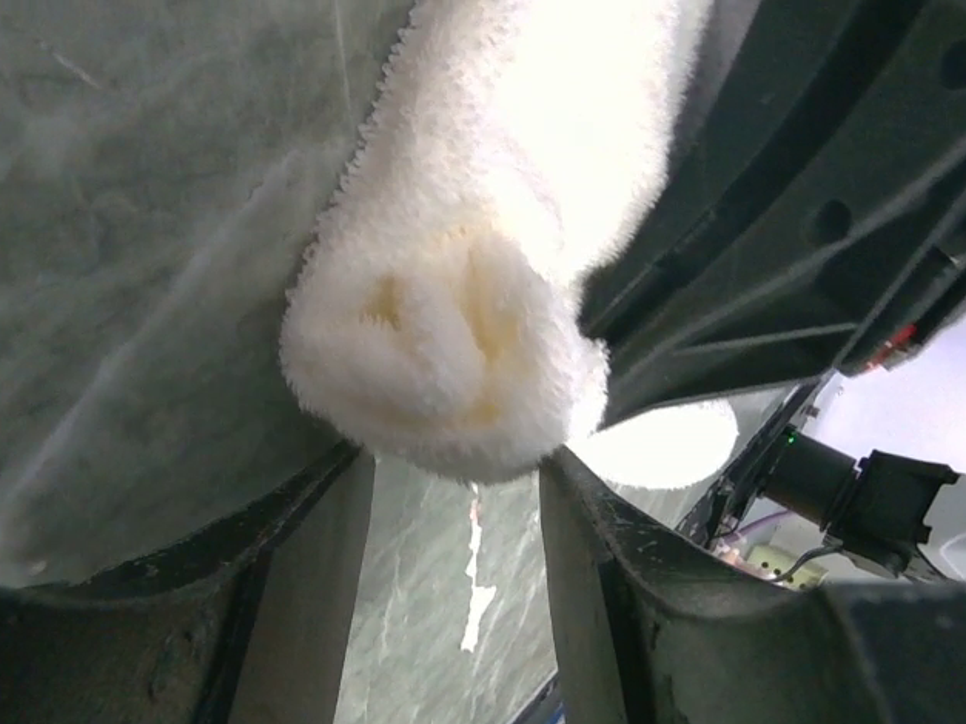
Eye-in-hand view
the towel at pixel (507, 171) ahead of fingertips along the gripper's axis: 2.5 centimeters
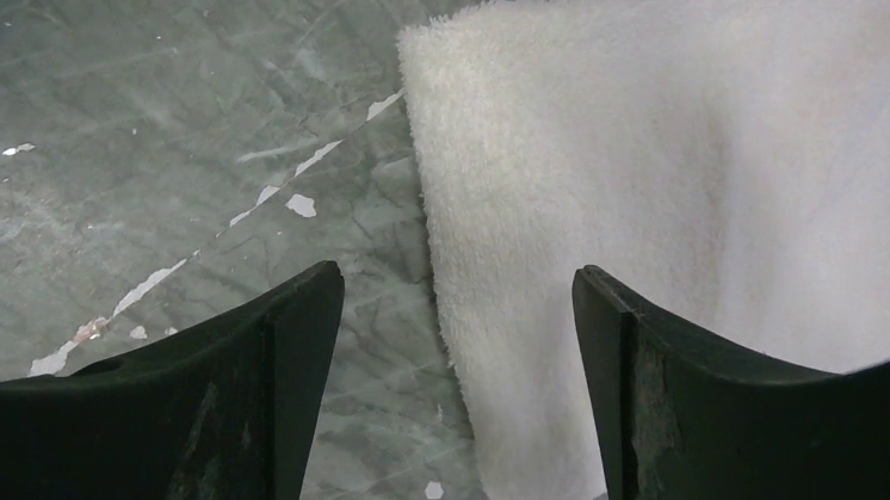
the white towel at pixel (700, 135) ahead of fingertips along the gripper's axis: 6.8 centimeters
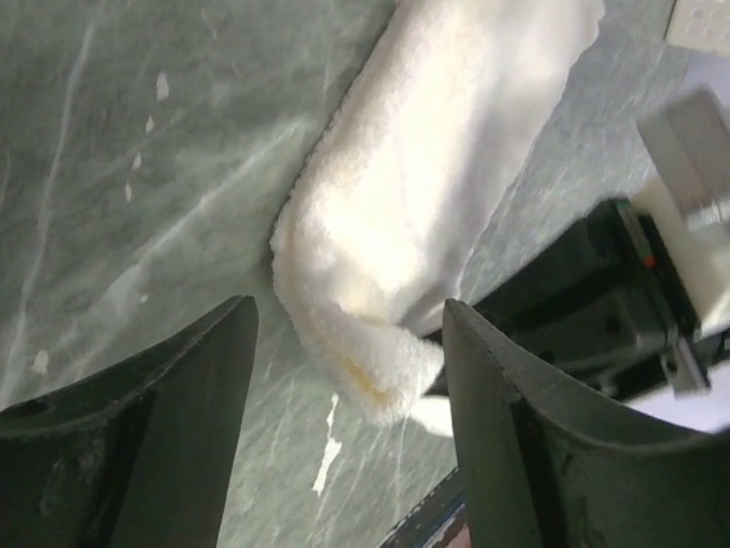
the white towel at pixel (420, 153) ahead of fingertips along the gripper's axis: 9.5 centimeters
